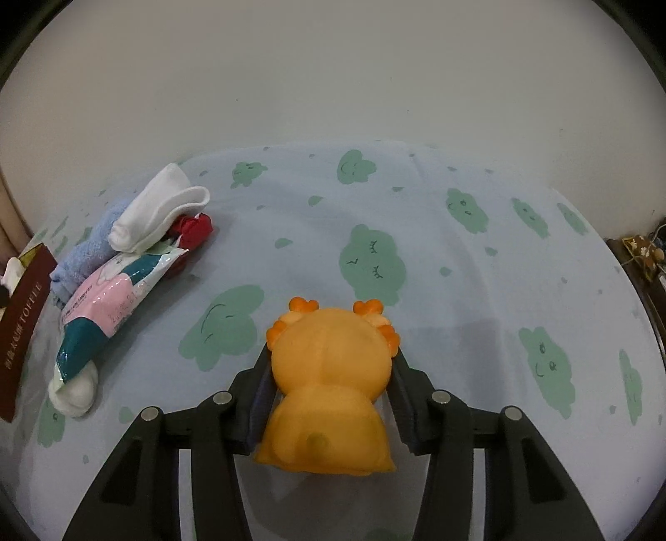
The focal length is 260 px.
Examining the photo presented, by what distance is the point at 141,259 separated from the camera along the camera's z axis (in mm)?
121

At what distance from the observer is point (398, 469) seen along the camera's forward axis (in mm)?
83

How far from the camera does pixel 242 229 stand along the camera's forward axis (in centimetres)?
18.5

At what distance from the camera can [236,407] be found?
0.237 ft

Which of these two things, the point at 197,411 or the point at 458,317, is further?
the point at 458,317

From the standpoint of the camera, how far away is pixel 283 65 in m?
0.208

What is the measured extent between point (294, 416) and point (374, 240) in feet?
0.420

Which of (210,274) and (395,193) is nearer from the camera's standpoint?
(210,274)

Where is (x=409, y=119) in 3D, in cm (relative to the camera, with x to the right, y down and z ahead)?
(9.0, -19.2, 25.2)

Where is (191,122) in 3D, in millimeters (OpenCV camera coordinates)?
(-187, -207, 250)

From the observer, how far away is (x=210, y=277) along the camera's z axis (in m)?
0.154

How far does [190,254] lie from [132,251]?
0.049 meters

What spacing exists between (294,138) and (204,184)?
0.399 feet

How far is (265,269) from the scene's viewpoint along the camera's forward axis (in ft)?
0.515

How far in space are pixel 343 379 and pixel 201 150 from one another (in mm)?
344

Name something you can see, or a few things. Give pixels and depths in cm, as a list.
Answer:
- orange plush toy [329,375]: 8.1 cm

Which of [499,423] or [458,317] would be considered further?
[458,317]

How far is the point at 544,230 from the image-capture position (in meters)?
0.185
